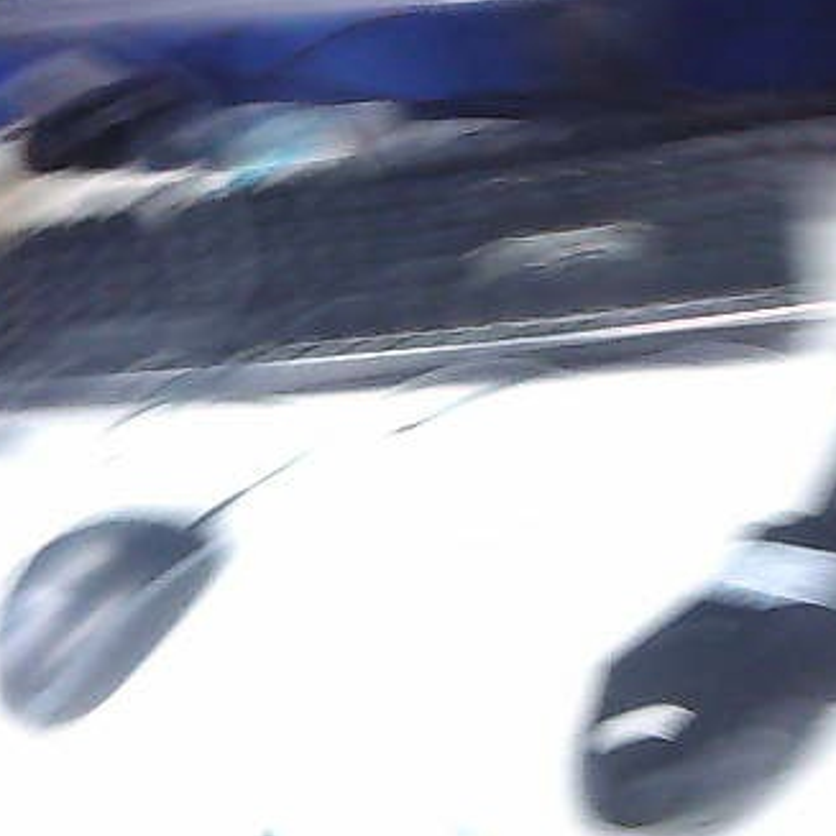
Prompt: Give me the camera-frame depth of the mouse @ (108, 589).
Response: 41.0 cm

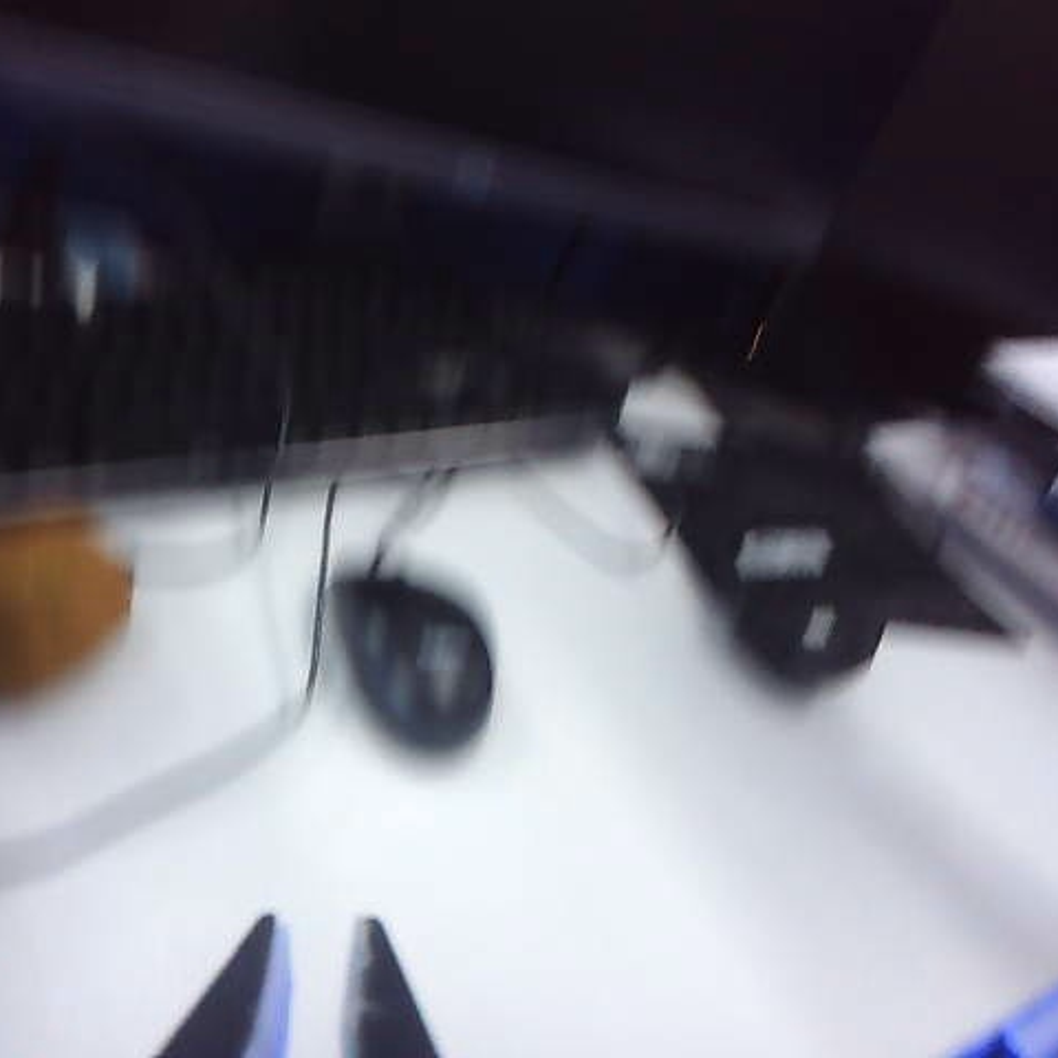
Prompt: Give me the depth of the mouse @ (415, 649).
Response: 38.0 cm

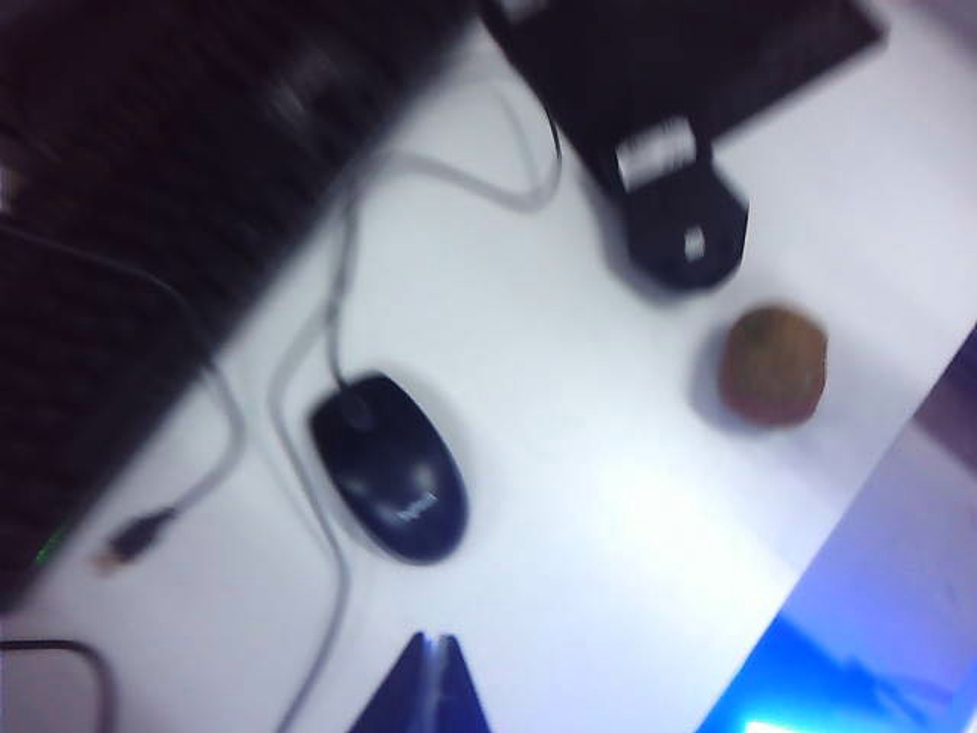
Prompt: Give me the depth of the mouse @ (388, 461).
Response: 36.3 cm

